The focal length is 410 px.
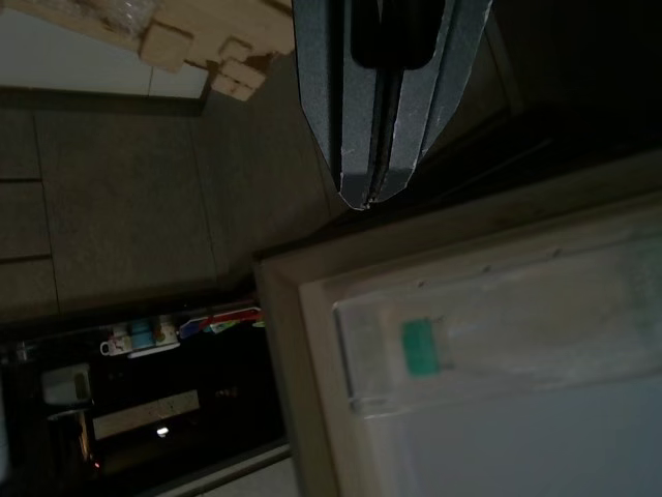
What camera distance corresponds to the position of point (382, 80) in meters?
0.069

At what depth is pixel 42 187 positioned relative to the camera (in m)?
1.018

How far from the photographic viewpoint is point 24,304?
3.161 ft

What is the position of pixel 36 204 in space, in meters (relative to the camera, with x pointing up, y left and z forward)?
(0.120, 0.734, 1.005)

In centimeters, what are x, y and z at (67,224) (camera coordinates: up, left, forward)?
(7.4, 67.6, 103.5)

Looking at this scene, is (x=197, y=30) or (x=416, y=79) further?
(x=197, y=30)

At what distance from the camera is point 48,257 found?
1.002 metres

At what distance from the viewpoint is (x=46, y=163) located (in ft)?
3.389

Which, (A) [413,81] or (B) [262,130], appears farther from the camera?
(B) [262,130]

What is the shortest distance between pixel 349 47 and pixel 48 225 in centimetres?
118.5

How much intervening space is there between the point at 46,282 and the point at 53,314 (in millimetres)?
80

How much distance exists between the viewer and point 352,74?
6.8 cm

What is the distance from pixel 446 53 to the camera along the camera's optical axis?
67mm

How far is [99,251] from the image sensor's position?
41.95 inches

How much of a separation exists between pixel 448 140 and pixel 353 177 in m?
0.455

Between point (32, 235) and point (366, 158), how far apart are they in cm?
117.0

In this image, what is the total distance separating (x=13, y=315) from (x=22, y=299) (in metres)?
0.038

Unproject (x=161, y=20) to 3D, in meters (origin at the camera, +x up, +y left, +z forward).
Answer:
(0.247, 0.182, 0.432)

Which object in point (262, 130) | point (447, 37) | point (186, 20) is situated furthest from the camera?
point (262, 130)

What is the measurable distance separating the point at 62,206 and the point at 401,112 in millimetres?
1192

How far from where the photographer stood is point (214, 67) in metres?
0.508

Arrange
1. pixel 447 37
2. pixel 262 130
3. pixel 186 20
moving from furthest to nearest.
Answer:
pixel 262 130
pixel 186 20
pixel 447 37
